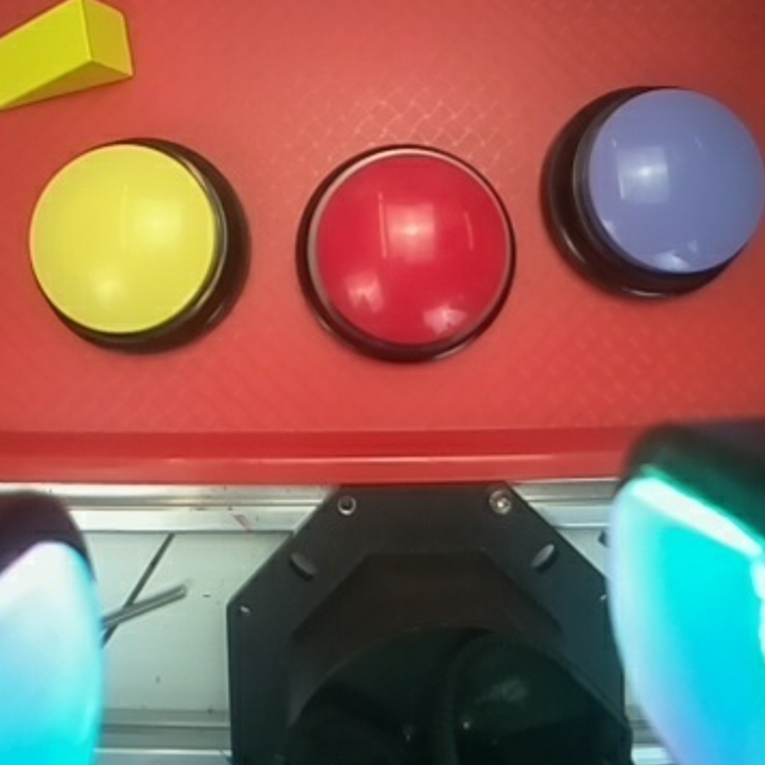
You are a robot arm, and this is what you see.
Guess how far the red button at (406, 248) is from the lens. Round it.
Estimated at 10 inches.
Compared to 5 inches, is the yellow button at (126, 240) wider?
No
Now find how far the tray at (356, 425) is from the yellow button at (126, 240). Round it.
Around 5 inches.
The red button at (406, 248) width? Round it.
3 inches
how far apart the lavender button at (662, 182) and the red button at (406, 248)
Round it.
It comes to 4 inches.
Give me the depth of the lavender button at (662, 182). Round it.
Its depth is about 10 inches.
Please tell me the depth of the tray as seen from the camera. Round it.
That's 11 inches.
